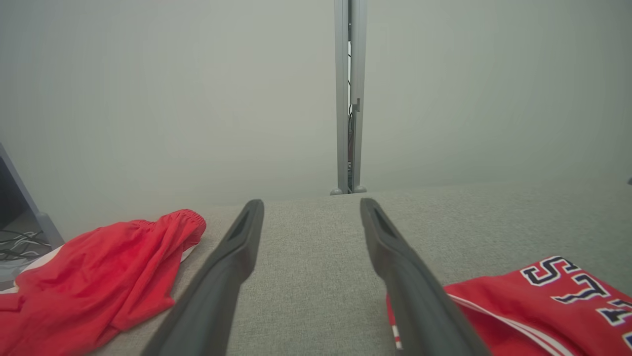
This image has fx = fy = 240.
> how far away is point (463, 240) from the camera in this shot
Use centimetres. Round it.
30 cm
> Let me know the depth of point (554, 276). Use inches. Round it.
8 in
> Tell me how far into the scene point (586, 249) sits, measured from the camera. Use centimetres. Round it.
27 cm
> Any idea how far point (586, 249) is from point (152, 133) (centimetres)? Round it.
87 cm
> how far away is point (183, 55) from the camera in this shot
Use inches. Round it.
22 in
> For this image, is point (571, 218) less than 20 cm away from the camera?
no
